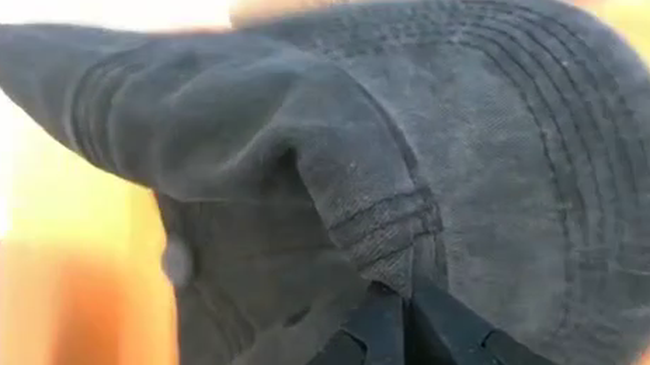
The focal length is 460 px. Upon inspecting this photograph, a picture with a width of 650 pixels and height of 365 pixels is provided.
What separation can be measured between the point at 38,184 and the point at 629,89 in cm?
25.8

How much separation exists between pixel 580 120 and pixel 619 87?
0.55 inches

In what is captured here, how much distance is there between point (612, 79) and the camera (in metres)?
0.124

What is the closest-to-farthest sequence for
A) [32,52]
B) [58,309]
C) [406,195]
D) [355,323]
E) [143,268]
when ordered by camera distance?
[355,323] < [406,195] < [32,52] < [58,309] < [143,268]

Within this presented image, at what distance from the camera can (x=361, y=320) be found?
7.7cm

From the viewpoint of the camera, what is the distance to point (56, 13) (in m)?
0.254

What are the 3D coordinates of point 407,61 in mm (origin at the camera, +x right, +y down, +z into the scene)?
(24, -35, 132)

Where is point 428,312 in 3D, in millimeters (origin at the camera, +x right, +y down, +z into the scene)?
(19, 23, 80)

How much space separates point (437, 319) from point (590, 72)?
0.092m

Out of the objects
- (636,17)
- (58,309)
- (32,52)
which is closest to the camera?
(32,52)

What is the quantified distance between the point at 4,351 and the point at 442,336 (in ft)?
0.534

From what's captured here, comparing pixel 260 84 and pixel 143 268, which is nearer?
pixel 260 84

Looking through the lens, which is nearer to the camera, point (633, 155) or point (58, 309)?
point (633, 155)

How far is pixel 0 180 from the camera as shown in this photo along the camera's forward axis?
0.240 meters

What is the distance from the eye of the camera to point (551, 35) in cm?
12.9

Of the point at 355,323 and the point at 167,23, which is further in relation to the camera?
the point at 167,23

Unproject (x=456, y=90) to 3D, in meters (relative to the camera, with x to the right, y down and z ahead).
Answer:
(0.038, -0.026, 0.128)

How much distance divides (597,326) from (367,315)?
8.3 cm

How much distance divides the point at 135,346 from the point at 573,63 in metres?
0.214

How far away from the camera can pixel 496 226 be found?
0.120m

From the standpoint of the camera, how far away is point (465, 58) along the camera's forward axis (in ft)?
0.431

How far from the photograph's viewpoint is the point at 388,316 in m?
0.078

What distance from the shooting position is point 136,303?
21.7cm
